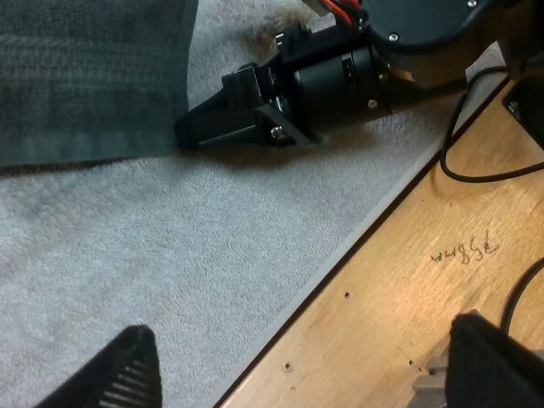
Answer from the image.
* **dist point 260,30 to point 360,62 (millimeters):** 166
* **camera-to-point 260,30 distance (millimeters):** 443
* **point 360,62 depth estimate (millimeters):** 299
